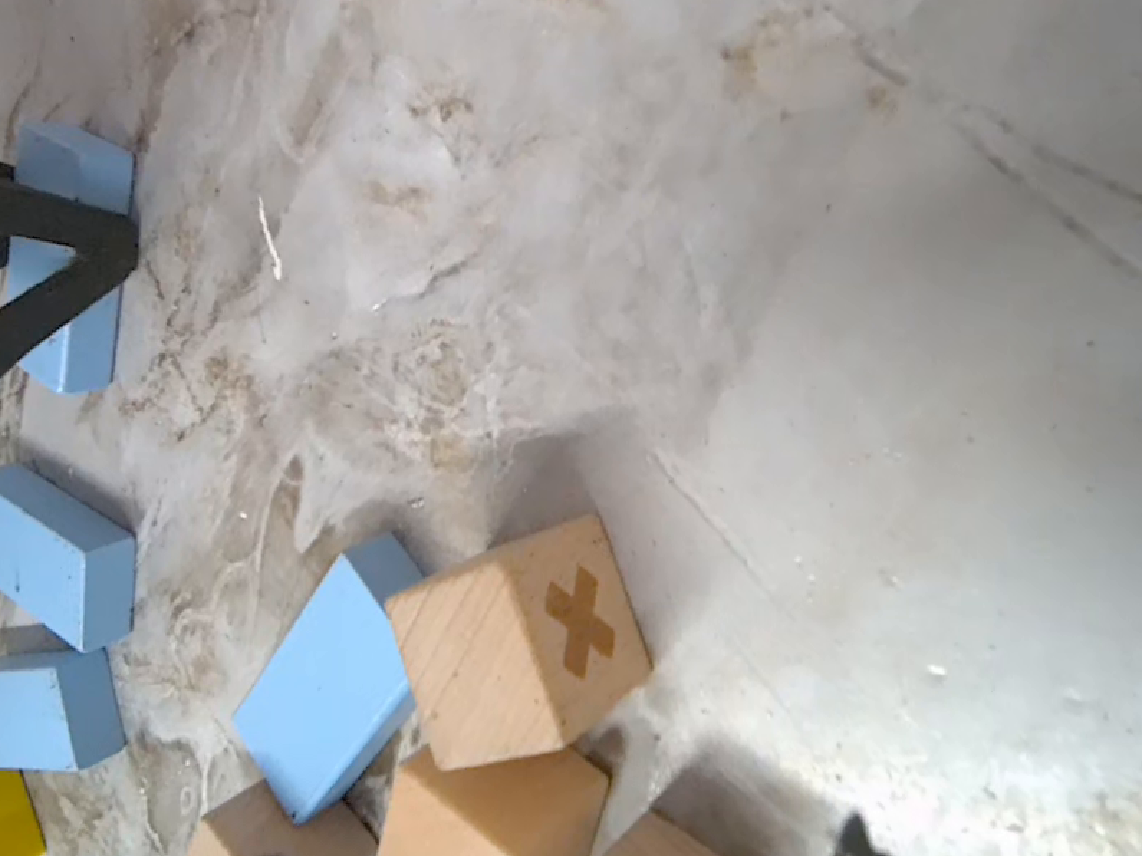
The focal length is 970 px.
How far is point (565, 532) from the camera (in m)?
0.172
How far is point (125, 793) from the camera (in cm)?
28.5
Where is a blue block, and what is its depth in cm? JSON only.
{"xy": [52, 552], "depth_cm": 26.2}
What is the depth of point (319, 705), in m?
0.208
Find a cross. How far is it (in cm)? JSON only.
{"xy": [588, 635], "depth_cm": 16.6}
